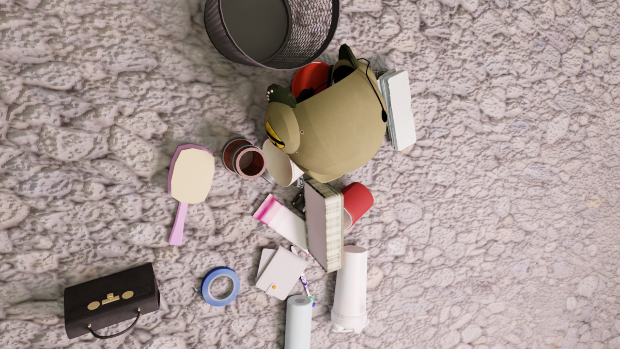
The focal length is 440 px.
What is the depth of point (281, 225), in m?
1.085
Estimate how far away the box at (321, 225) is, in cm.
103.5
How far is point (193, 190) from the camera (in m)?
0.944
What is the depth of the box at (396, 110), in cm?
110.4
